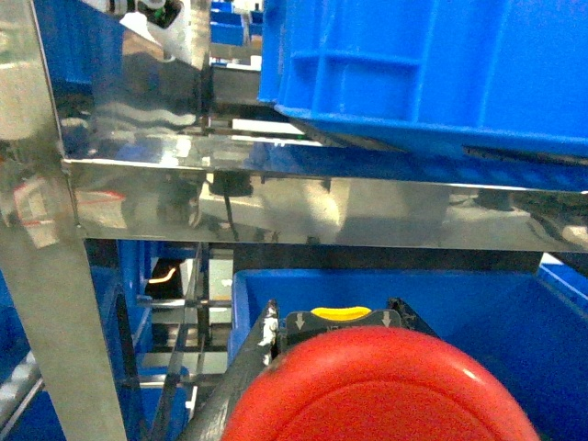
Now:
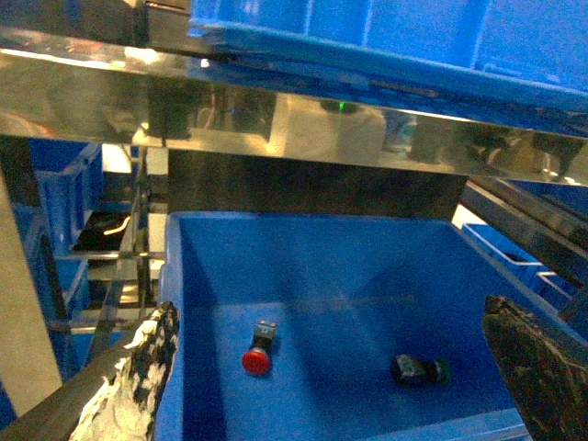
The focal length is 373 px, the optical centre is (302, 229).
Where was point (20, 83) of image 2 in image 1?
[111, 188]
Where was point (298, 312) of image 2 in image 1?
hidden
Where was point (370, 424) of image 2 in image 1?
out of view
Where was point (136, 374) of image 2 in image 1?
on the gripper
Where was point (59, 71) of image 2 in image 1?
[148, 174]
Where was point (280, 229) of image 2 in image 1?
[348, 286]
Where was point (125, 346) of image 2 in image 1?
on the gripper
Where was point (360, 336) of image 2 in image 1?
hidden
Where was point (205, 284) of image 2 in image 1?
hidden
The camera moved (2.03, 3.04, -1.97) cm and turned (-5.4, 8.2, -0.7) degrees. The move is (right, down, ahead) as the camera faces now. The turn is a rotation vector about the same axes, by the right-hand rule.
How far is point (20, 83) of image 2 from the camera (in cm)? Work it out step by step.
Match in image 1: (111, 188)
Lens distortion: small
With the camera's turn undone = (111, 188) rotated by (5.4, -8.2, 0.7) degrees = (35, 143)
Disparity in y = 143 - 83 = 60 px
Pixels from centre = 143 - 229 = -86 px
Depth = (focal length × move down - pixels from centre × move ahead) / disparity = (373 × 3.04 - (-86) × (-1.97)) / 60 = (1133.92 - 169.42) / 60 = 964.5 / 60 = 16.1 cm
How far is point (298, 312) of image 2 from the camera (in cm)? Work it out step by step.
Match in image 1: hidden, so can't triangulate
Estimated depth ≈ 62.0 cm
